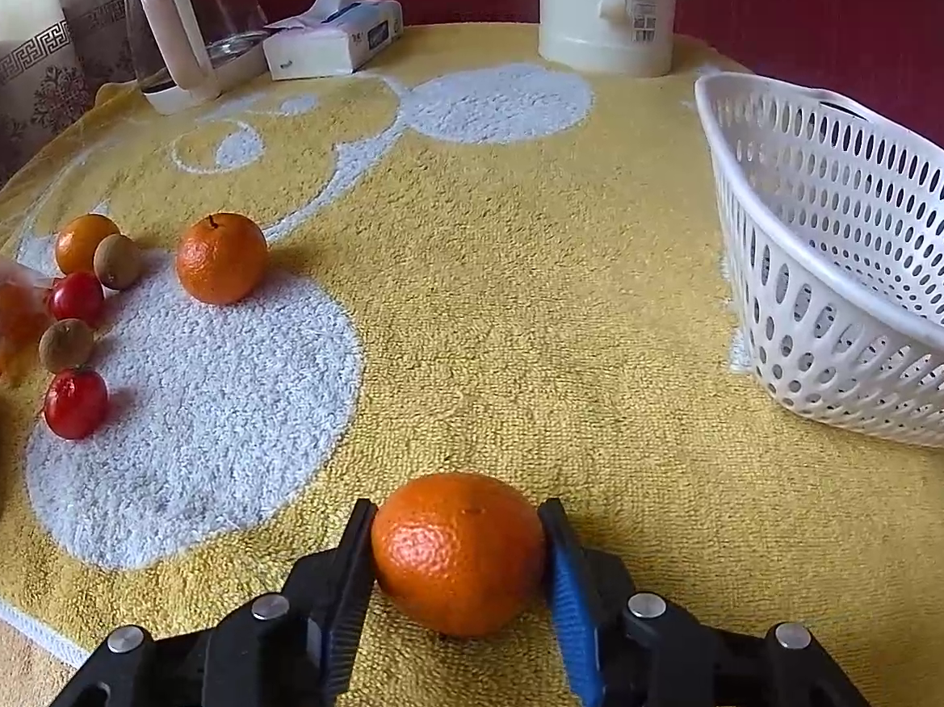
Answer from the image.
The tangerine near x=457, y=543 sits 0.09 m from the camera.
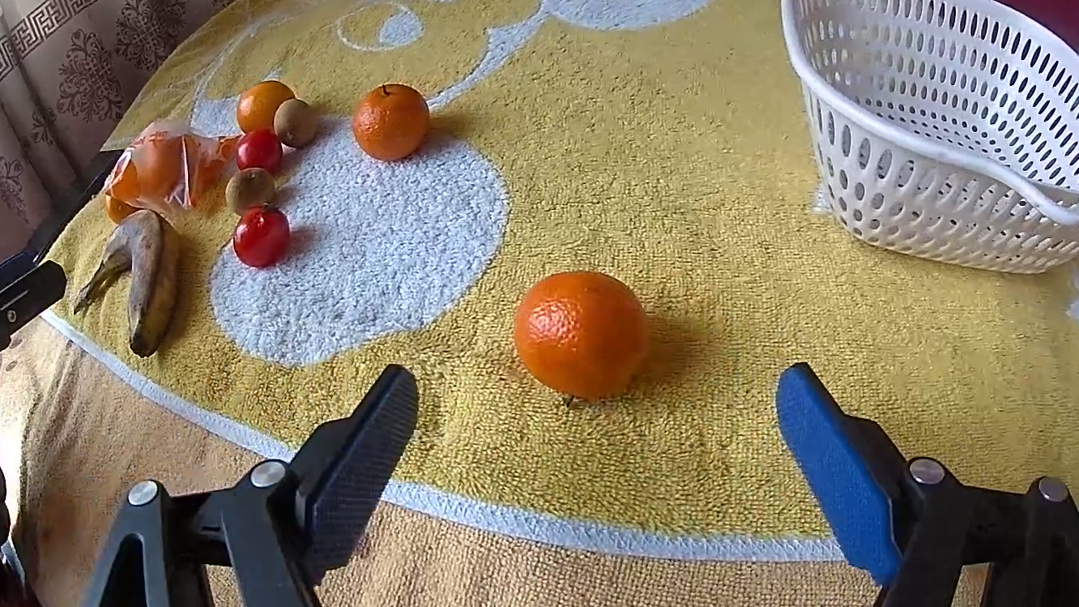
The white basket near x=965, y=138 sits 0.21 m from the camera.
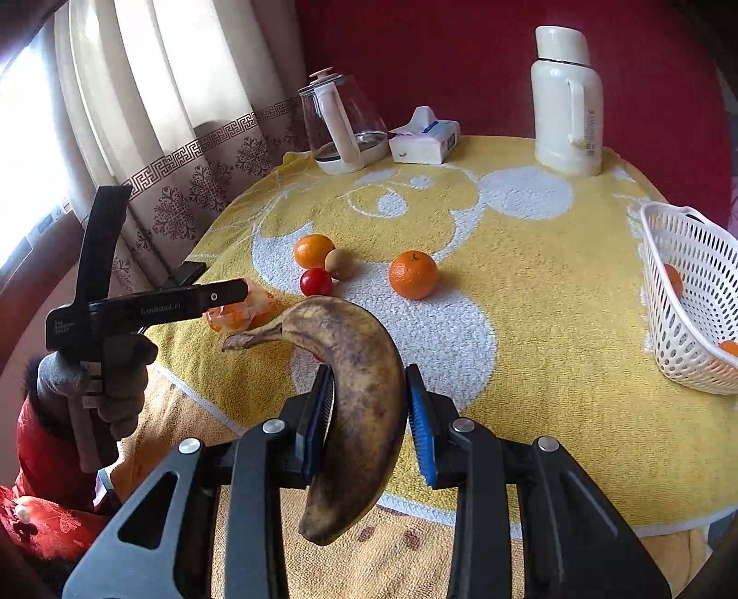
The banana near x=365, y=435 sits 0.09 m from the camera.
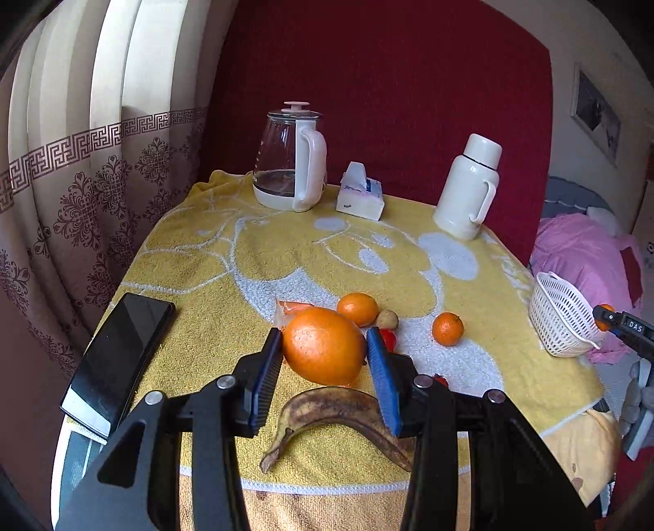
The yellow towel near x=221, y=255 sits 0.32 m from the camera.
